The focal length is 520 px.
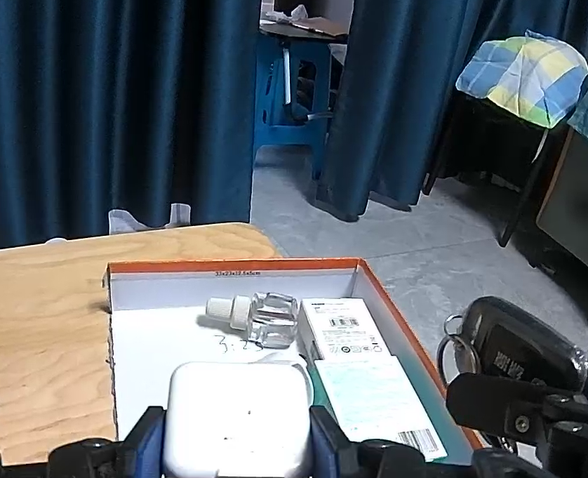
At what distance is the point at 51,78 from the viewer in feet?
3.098

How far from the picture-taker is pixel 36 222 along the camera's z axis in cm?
108.8

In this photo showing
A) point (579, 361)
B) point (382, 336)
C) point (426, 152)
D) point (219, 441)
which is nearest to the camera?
point (219, 441)

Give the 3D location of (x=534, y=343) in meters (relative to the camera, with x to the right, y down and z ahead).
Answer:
(0.083, 0.033, 0.163)

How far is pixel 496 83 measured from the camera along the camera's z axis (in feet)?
4.888

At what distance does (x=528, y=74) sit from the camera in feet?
4.706

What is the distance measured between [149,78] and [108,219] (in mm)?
386

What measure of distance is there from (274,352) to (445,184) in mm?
1666

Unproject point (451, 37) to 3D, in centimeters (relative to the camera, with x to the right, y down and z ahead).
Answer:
(45.4, -57.6, 136.8)

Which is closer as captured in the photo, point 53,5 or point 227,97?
point 53,5

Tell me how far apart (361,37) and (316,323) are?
1066mm

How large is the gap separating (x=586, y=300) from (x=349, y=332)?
131.8 cm

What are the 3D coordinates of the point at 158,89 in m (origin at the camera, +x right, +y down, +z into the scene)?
(-0.291, -0.334, 1.096)

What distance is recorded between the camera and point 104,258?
1.665 ft

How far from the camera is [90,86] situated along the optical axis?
961 millimetres

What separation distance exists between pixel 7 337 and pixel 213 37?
2.750 feet

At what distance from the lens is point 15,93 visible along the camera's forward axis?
0.916m

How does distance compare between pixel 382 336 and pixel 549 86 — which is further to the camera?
pixel 549 86

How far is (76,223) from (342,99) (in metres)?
0.764

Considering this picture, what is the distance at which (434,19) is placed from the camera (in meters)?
1.335

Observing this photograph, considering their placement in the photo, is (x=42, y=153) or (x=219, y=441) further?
(x=42, y=153)

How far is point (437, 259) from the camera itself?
144.1 centimetres

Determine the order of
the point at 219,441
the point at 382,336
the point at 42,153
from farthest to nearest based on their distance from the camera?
the point at 42,153 → the point at 382,336 → the point at 219,441
